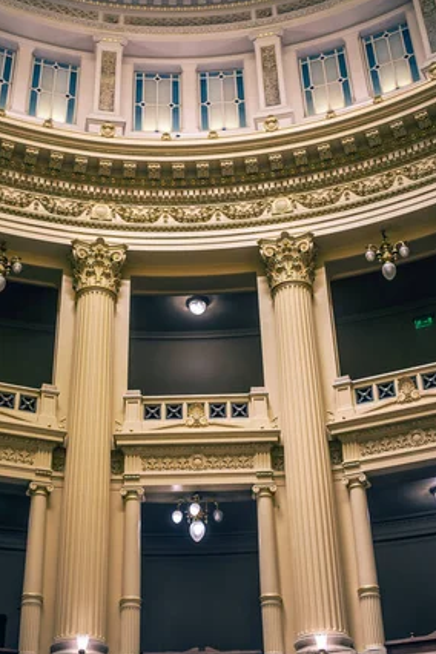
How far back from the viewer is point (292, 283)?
19381mm

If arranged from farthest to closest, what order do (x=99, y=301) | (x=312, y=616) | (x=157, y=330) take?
(x=157, y=330) → (x=99, y=301) → (x=312, y=616)

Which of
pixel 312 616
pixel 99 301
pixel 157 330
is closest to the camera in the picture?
pixel 312 616

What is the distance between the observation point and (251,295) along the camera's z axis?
74.9 feet

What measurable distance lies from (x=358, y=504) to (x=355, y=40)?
11789 mm

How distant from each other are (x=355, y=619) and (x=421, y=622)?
19.7 feet

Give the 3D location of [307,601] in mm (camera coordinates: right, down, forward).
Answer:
(1596, 4872, 15917)

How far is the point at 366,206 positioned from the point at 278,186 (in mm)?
2055

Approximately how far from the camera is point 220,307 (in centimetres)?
2359

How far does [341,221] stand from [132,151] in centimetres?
494

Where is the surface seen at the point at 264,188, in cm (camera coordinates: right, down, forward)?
(105, -314, 2051)

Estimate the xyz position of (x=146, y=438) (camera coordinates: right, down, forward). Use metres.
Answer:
(-1.43, 2.23, 17.93)

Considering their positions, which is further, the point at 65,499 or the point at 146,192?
the point at 146,192

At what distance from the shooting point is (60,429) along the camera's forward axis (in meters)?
18.0

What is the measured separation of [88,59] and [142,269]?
6183 millimetres

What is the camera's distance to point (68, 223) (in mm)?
20012

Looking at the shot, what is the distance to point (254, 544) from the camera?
22.4 m

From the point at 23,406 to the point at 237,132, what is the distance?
331 inches

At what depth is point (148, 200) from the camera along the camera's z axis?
20.6 metres

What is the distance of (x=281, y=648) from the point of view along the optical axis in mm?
15873

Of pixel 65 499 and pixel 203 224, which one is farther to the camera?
pixel 203 224

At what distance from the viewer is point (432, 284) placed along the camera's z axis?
75.1 ft
